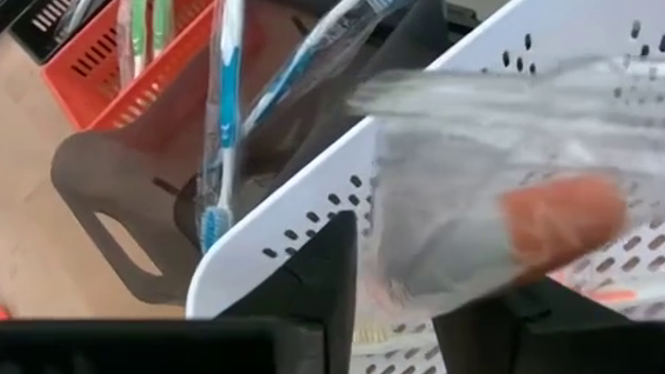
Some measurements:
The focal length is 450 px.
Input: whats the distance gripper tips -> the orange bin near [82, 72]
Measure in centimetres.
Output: approx. 34.5 cm
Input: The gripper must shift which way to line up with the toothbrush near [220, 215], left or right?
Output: left
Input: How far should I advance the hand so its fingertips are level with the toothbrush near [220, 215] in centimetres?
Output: approx. 11.5 cm
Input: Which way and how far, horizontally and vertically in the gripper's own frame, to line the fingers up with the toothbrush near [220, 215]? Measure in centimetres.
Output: 7.6 cm to the left and 6.1 cm down
